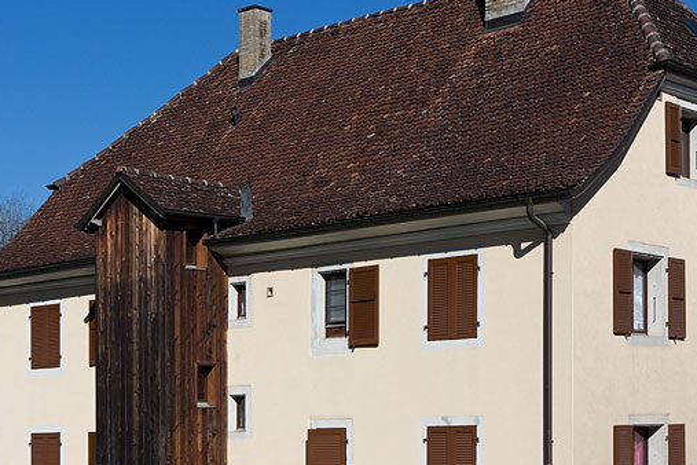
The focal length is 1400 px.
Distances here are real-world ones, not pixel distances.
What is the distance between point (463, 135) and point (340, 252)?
9.11 ft

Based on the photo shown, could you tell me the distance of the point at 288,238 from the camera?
2339 cm

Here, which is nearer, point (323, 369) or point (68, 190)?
point (323, 369)

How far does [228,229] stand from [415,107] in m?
3.90

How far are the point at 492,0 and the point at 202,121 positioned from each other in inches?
297

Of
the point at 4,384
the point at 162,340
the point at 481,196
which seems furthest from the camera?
the point at 4,384

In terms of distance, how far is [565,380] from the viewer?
64.8ft

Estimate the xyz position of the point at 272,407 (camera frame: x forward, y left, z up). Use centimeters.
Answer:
(2397, 129, -299)

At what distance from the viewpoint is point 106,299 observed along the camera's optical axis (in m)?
25.4

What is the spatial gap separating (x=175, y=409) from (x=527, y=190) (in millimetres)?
7765

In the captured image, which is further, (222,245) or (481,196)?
(222,245)

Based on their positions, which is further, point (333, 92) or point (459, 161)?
point (333, 92)

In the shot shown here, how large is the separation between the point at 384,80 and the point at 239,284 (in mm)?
4728

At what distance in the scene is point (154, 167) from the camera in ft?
96.3

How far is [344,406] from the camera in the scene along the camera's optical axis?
898 inches

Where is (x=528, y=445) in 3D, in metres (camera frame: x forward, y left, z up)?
(20.09, -2.59, -3.05)

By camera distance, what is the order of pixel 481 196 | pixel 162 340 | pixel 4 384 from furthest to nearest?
1. pixel 4 384
2. pixel 162 340
3. pixel 481 196

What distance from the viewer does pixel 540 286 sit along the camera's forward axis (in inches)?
793

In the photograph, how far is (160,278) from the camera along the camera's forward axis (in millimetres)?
24165

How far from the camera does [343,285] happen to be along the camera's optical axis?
2323 centimetres

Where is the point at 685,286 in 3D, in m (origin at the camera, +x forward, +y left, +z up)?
(21.92, -5.29, -0.85)

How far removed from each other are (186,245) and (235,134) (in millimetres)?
4390

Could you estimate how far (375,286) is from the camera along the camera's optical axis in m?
22.4
